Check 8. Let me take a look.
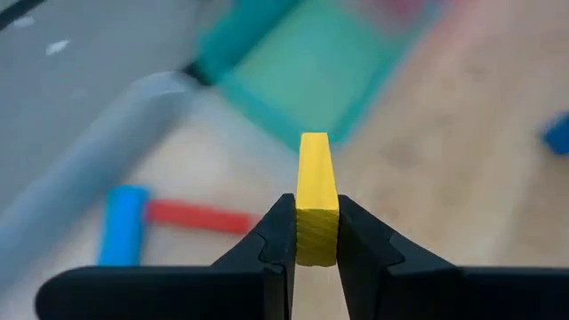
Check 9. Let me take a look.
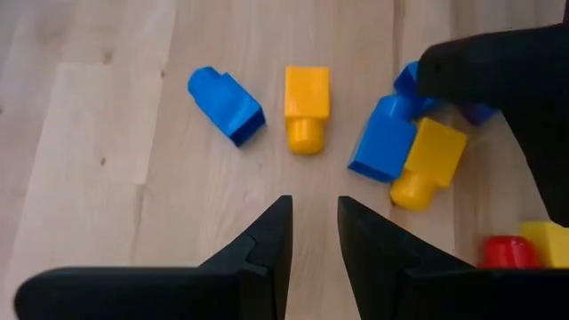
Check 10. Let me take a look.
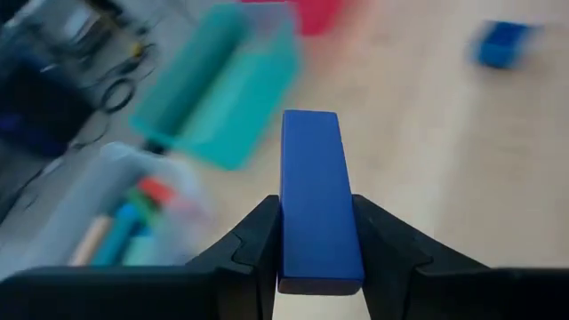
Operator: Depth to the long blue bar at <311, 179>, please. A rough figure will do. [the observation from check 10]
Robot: 104mm
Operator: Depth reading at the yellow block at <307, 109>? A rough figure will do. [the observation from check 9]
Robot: 198mm
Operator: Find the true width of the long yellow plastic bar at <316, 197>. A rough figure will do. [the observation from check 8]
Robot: 14mm
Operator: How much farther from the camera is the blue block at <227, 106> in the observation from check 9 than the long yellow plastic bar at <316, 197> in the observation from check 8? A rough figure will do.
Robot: 103mm
